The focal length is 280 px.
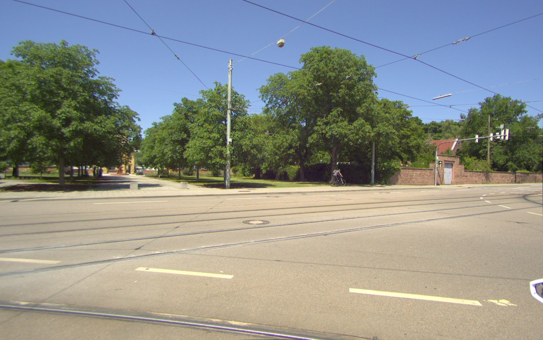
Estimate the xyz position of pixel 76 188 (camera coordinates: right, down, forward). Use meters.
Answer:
(-11.33, 0.90, 16.01)

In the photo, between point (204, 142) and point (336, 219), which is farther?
point (204, 142)

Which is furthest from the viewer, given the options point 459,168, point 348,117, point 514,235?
point 459,168

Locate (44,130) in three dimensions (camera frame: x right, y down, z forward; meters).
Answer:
(-13.54, -2.36, 16.47)

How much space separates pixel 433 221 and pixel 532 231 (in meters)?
2.12

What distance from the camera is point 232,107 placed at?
2436 cm

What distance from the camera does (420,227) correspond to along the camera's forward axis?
276 inches

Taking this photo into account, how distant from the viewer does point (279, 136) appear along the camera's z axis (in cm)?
3408

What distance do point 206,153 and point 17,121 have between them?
37.7ft

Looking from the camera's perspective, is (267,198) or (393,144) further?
(393,144)

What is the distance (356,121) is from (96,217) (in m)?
23.3

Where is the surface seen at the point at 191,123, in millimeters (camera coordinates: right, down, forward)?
(-7106, -4073, 24248)

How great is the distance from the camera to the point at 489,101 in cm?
6998

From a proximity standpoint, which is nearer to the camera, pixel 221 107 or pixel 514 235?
pixel 514 235

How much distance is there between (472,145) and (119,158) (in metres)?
79.0

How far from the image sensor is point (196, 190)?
17029 millimetres

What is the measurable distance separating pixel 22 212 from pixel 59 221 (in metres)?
2.11

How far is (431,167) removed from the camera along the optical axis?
36.3 m

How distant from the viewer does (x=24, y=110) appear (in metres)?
17.5

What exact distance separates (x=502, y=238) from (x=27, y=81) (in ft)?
73.3

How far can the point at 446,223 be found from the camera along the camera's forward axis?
300 inches

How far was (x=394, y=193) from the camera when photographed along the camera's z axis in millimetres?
18215

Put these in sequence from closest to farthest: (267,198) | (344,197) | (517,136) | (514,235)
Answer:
1. (514,235)
2. (267,198)
3. (344,197)
4. (517,136)
